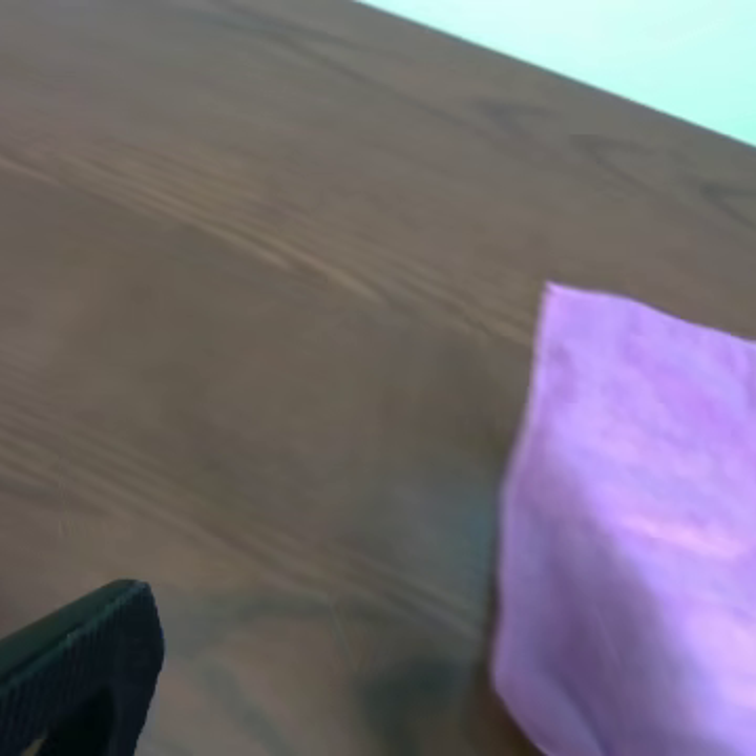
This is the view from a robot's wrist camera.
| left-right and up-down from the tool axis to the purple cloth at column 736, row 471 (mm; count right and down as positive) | (158, 152) |
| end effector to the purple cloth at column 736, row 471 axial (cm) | 27 |
